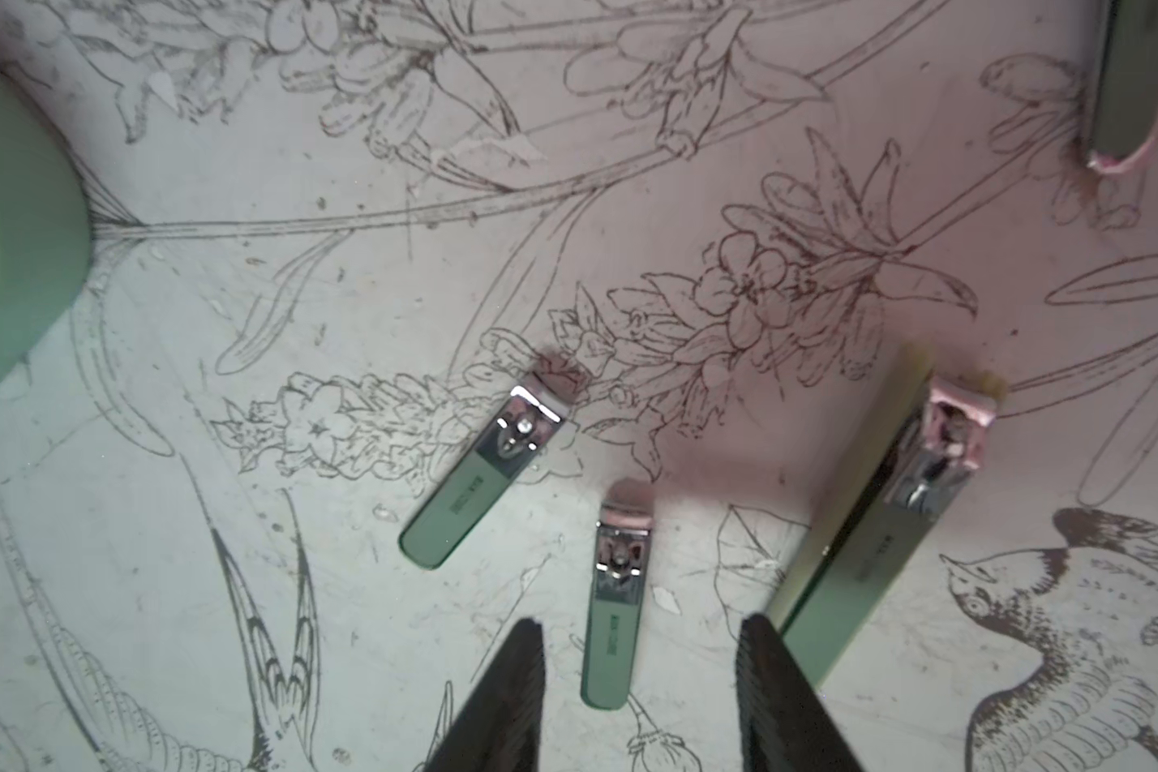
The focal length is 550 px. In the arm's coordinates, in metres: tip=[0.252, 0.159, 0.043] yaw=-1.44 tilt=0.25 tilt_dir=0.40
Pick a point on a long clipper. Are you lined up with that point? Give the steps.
Long clipper: pixel (925, 456)
Going straight down, the gripper lands at: (652, 561)
Error right in the picture ≈ 0.053 m
Error up in the picture ≈ 0.026 m
Picture right, in the arm's axes = (cos(yaw), sin(yaw)) = (cos(-1.44), sin(-1.44)) = (0.130, -0.991)
Picture up, in the arm's axes = (-sin(yaw), cos(yaw)) = (0.991, 0.130)
Move = error right × picture right + error up × picture up = 0.053 × (0.130, -0.991) + 0.026 × (0.991, 0.130) = (0.033, -0.049) m
New position = tip + move = (0.252, 0.159) + (0.033, -0.049) = (0.285, 0.110) m
Length of the move = √(0.033² + (-0.049)²) = 0.059 m
Lined up (within 0.02 m)? 0.059 ≥ 0.02, so no
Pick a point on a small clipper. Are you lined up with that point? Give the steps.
Small clipper: pixel (531, 416)
Going straight down, the gripper lands at: (652, 561)
Error right in the picture ≈ -0.024 m
Error up in the picture ≈ 0.030 m
Picture right, in the arm's axes = (cos(yaw), sin(yaw)) = (cos(-1.44), sin(-1.44)) = (0.130, -0.991)
Picture up, in the arm's axes = (-sin(yaw), cos(yaw)) = (0.991, 0.130)
Move = error right × picture right + error up × picture up = -0.024 × (0.130, -0.991) + 0.030 × (0.991, 0.130) = (0.027, 0.028) m
New position = tip + move = (0.252, 0.159) + (0.027, 0.028) = (0.279, 0.187) m
Length of the move = √(0.027² + 0.028²) = 0.039 m
Lined up (within 0.02 m)? 0.039 ≥ 0.02, so no
